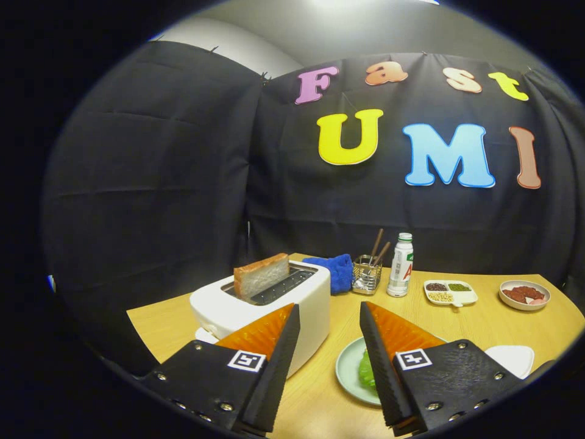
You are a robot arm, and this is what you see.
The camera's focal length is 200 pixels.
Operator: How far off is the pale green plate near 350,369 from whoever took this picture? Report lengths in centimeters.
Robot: Its depth is about 21.6 centimeters.
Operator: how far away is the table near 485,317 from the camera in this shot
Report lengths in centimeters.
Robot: Its depth is about 24.1 centimeters.
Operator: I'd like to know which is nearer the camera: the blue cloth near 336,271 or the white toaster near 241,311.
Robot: The white toaster, I think.
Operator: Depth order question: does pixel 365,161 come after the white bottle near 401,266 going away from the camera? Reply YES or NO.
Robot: YES
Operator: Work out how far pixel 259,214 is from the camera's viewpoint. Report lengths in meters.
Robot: That's 1.099 meters.
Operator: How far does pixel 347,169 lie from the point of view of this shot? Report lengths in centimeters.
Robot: It's about 78.8 centimeters away.
